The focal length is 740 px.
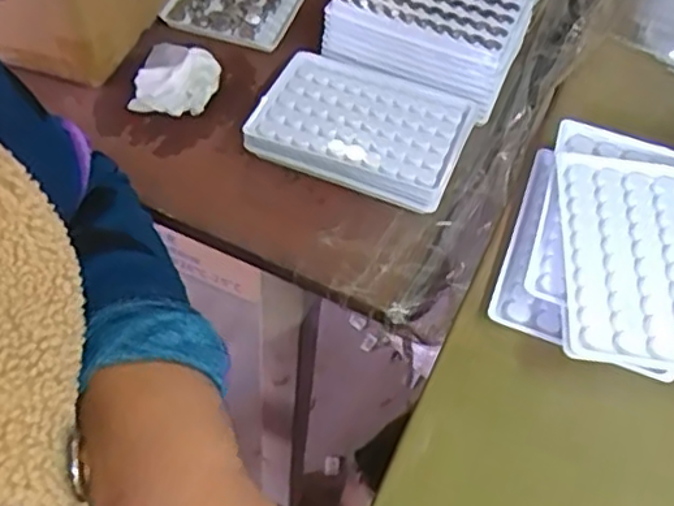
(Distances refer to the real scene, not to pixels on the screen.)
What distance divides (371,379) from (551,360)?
861 millimetres

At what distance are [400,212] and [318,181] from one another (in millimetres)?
58

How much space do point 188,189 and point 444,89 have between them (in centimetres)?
18.3

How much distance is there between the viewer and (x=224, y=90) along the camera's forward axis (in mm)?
518

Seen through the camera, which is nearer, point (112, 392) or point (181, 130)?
point (112, 392)

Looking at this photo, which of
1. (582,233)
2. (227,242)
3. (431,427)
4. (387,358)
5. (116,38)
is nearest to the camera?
(431,427)

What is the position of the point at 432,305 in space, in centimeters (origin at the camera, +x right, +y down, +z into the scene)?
(5.5, 3.0, 42.5)

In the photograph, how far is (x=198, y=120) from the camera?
0.50 metres

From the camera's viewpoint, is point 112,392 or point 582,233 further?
point 582,233

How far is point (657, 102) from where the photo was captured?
469 mm

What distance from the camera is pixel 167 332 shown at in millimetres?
308

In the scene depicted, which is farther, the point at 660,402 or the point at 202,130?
the point at 202,130

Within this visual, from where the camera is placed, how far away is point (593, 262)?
0.37 metres

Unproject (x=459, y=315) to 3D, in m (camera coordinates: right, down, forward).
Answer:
(0.062, 0.031, 0.372)

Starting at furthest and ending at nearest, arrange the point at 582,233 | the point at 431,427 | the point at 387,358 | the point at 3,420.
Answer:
the point at 387,358 → the point at 582,233 → the point at 431,427 → the point at 3,420

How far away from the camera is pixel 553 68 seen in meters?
0.52

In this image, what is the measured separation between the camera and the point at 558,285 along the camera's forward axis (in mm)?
360

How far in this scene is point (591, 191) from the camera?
394 mm

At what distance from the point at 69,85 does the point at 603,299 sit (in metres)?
0.37

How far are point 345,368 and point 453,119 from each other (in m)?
0.79

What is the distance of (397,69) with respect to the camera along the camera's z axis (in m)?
0.50

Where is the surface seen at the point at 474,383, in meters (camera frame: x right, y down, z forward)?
(0.065, 0.061, 0.348)

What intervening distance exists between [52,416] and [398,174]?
0.835 ft
